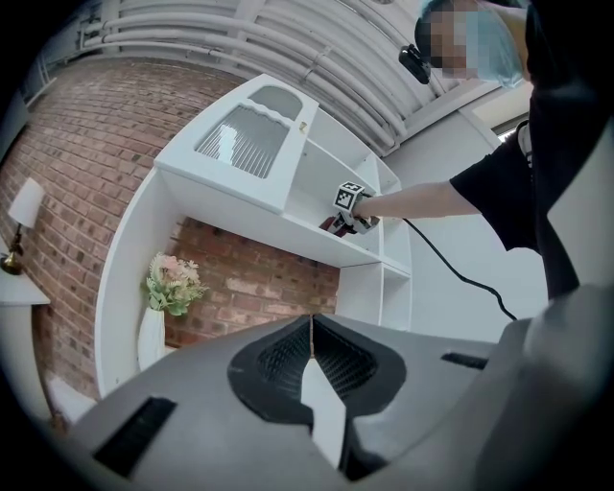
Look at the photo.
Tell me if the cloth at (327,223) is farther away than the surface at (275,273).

no

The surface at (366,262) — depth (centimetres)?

around 54.6 centimetres

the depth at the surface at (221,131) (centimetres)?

around 27.4 centimetres

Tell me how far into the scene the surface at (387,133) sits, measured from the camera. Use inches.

around 42.4 inches

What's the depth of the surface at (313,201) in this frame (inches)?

around 27.7 inches

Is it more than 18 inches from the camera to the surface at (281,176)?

no

